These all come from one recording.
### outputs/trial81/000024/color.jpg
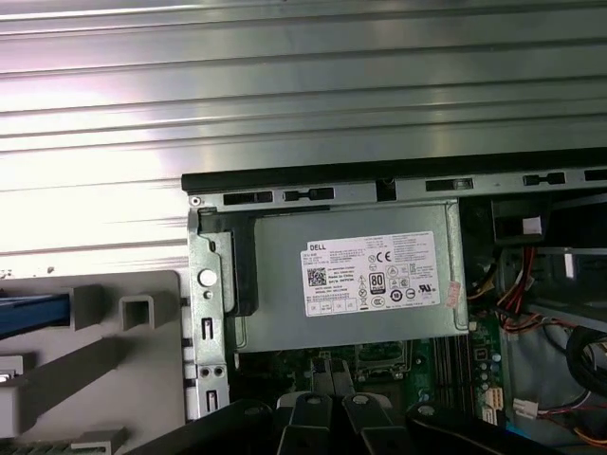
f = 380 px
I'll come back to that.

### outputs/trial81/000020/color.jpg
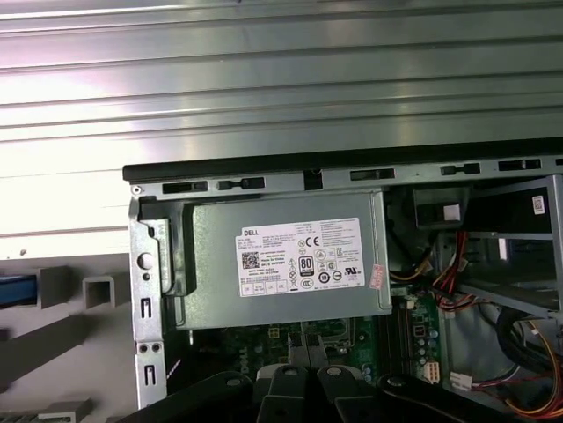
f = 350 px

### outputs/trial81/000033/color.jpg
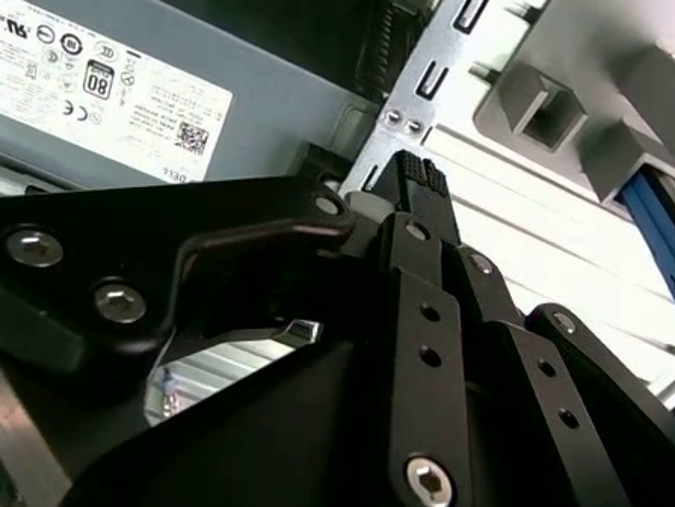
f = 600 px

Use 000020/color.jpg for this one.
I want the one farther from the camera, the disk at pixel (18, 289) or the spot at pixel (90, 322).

spot at pixel (90, 322)

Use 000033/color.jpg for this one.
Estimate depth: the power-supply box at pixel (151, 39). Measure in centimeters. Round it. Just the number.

19

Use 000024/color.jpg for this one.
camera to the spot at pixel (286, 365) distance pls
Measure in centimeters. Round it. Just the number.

35

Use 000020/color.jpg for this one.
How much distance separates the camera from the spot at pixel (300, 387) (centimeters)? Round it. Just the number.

10

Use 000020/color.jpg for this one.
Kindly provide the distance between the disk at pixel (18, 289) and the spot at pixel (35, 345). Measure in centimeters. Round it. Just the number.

5

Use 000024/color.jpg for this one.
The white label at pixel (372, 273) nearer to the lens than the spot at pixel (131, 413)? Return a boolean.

True

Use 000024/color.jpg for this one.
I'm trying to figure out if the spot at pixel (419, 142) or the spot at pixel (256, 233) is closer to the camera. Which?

spot at pixel (256, 233)

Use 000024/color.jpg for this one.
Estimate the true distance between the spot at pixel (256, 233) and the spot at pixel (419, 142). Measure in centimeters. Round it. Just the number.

24

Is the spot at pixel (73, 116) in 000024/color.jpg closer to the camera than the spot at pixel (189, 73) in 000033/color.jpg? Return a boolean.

False

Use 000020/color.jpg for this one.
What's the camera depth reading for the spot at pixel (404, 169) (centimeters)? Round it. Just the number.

21

